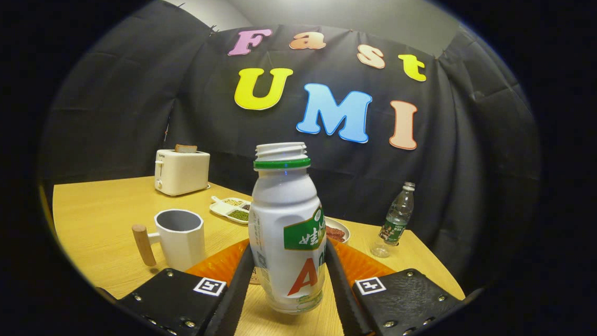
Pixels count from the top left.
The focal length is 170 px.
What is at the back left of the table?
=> It is a white toaster with what looks like bread sticking out of the top.
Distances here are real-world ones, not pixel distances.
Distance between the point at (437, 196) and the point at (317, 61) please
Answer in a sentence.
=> A straight line from the point at (437, 196) to the point at (317, 61) would be 1.080 m long.
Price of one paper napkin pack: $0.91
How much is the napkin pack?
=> The napkin pack costs $0.91.
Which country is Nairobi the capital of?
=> Nairobi is the capital of Kenya.
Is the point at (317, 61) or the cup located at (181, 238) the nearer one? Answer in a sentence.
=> Between the point at (317, 61) and the cup located at (181, 238), the one more in the foreground is the cup located at (181, 238).
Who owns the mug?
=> I can't tell from the photo.
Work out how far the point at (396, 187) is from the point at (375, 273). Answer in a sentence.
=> A string stretched from the point at (396, 187) to the point at (375, 273) would measure 0.846 m.
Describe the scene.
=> A gripper is positioned around an open white bottle at a wooden table, seen through a fisheye lens. A mug, a toaster, a clear bottle and some dishes of food are also on the table. Colourful letters hang on a black cloth backdrop behind it.
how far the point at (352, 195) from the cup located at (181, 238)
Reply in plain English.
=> Straight-line distance, the point at (352, 195) to the cup located at (181, 238): 0.770 m.
